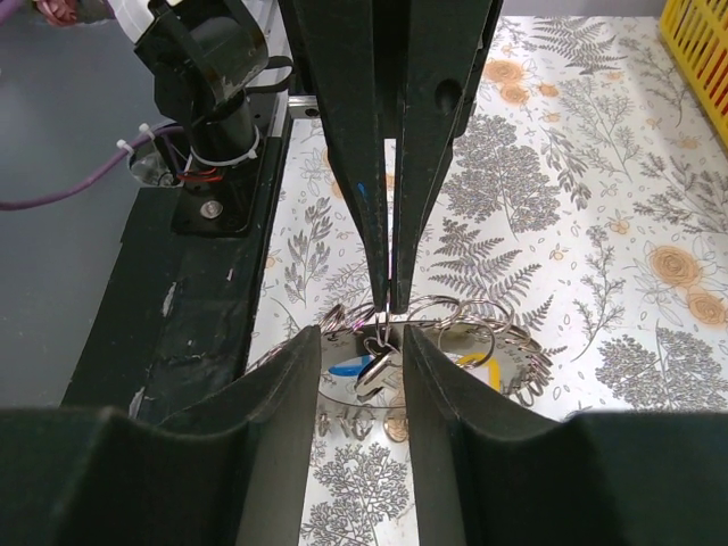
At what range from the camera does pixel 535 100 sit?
473 millimetres

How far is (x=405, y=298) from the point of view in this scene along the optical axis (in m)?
0.163

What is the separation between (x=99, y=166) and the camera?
17.26 inches

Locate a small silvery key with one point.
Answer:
(378, 371)

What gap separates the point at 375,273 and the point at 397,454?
17.4 cm

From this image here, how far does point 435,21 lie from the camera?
0.388 feet

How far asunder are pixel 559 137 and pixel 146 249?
1.323 ft

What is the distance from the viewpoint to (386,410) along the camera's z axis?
0.300 m

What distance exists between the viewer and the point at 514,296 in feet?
1.147

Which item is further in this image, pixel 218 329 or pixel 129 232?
pixel 129 232

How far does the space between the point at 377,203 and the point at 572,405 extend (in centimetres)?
23.6

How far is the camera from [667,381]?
1.019ft

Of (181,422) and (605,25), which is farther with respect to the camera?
(605,25)

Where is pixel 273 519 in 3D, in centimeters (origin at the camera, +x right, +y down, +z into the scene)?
(-1.5, 4.0, 7.3)

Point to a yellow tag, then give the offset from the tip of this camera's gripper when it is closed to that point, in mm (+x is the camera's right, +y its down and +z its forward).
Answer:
(469, 358), offset (45, 14, 36)

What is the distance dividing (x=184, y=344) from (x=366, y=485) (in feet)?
0.552

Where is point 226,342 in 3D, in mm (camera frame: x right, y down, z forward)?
(-103, 49, 336)

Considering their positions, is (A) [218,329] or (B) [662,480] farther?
(A) [218,329]

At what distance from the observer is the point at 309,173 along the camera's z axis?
42.4 centimetres
